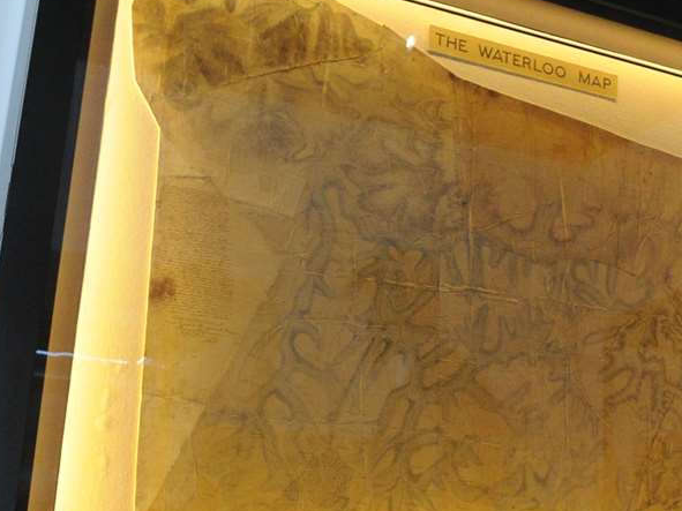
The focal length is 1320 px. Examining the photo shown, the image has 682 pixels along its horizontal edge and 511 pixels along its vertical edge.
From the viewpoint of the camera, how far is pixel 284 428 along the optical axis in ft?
7.37

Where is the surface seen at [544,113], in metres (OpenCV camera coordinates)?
(0.41, -0.29, 2.64)

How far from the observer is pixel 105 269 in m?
2.18

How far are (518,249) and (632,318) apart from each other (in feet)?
0.95

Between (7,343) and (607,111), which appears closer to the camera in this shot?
(7,343)

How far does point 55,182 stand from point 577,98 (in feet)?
3.57

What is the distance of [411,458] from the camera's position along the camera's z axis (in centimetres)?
232

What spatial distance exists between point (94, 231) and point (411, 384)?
0.60 meters

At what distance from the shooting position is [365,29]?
98.5 inches

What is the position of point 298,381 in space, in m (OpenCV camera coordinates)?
(-0.07, 0.21, 2.27)

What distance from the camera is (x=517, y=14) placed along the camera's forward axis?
268 cm

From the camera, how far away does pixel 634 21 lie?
2.79m

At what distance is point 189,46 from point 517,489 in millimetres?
976

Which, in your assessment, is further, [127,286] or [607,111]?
[607,111]

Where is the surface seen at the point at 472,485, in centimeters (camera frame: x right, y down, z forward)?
(23, 41, 235)

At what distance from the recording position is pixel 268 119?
237 cm

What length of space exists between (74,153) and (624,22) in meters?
1.23

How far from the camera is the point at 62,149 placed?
217 cm

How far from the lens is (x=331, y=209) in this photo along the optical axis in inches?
93.5

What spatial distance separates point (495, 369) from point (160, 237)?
2.15ft

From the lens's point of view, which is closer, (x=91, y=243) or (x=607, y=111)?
(x=91, y=243)
